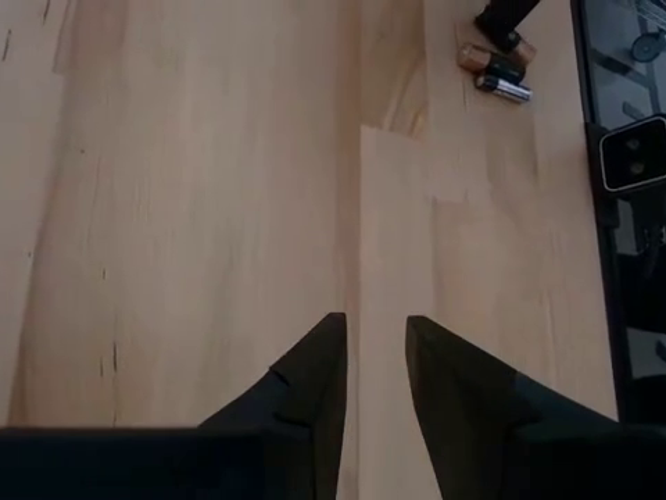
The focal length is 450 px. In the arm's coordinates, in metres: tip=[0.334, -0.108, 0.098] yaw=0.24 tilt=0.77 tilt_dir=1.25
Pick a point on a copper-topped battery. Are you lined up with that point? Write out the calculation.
Copper-topped battery: at (476, 60)
Where the gripper would land, going straight down: (252, 354)
Error right in the picture ~ 0.131 m
Error up in the picture ~ 0.186 m
Picture right, in the arm's axes = (cos(yaw), sin(yaw)) = (cos(0.24), sin(0.24)) = (0.971, 0.238)
Picture up, in the arm's axes = (-sin(yaw), cos(yaw)) = (-0.238, 0.971)
Move = error right * picture right + error up * picture up = 0.131 * (0.971, 0.238) + 0.186 * (-0.238, 0.971) = (0.083, 0.212) m
Goal = tip + move = (0.334, -0.108) + (0.083, 0.212) = (0.417, 0.104) m
Length of the move = sqrt(0.083**2 + 0.212**2) = 0.228 m
Lined up (within 0.02 m)? 0.228 >= 0.02, so no
